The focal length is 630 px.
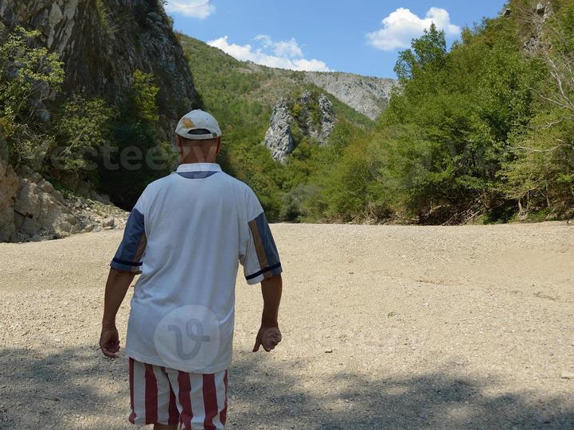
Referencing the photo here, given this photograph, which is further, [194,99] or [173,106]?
[194,99]

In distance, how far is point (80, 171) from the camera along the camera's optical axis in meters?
21.2

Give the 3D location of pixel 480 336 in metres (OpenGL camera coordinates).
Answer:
(1.62, -1.02, -5.51)

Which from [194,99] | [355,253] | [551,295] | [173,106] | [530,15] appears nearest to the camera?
[551,295]

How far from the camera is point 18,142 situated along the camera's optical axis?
1532cm

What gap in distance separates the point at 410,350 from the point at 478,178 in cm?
1542

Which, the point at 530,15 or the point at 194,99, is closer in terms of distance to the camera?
the point at 530,15

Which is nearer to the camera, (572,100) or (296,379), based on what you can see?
(296,379)

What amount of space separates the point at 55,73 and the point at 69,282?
39.3 ft

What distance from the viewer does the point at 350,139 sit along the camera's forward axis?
46.5 metres

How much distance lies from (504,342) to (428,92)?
22.9 m

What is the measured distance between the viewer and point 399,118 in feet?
92.1

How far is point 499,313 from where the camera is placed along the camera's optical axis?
619 cm

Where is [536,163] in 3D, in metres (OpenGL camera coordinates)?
(5.59, 1.19, -14.57)

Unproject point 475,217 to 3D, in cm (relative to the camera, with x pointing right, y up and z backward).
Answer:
(577, -4, -1986)

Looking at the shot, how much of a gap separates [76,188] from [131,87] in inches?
429

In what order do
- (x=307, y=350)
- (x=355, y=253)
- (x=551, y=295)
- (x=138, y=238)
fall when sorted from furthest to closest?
1. (x=355, y=253)
2. (x=551, y=295)
3. (x=307, y=350)
4. (x=138, y=238)

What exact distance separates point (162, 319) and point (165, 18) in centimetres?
4388

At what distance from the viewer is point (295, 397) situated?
4268 millimetres

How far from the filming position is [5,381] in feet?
13.7

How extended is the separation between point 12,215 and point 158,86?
70.9 feet

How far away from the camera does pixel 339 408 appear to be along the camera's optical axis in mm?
4073

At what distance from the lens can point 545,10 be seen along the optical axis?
30738 mm
